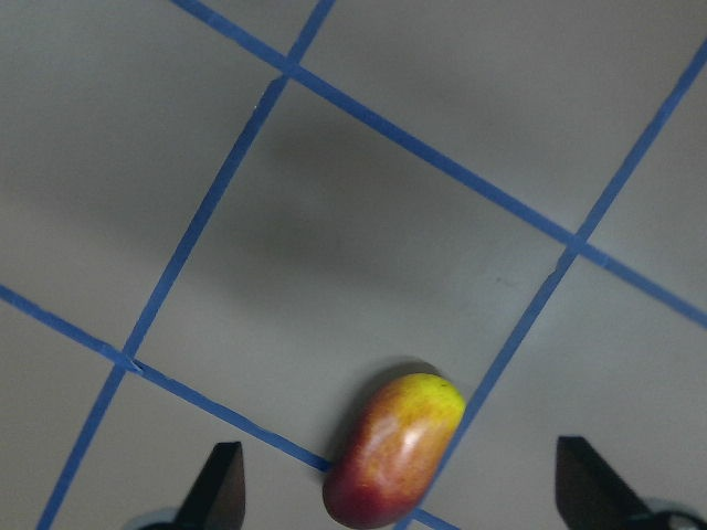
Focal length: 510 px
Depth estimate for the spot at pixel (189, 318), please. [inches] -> 14.2 inches.
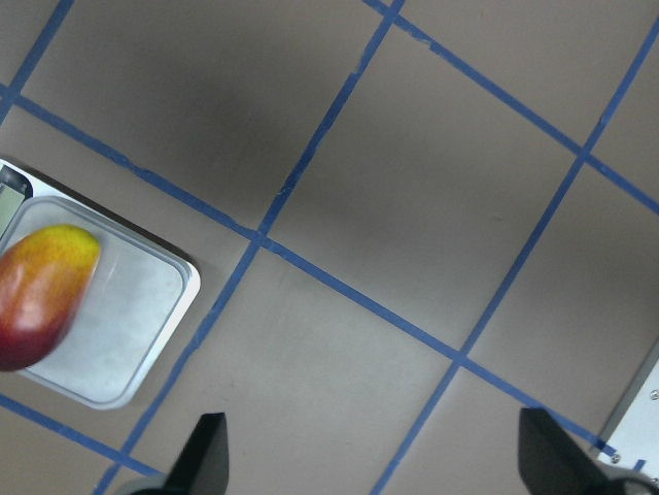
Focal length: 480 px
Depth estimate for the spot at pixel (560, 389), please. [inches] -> 19.9 inches.
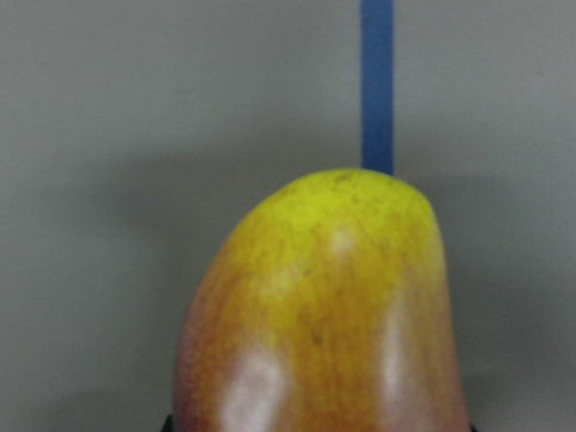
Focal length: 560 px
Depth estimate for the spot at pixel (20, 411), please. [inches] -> 6.9 inches.
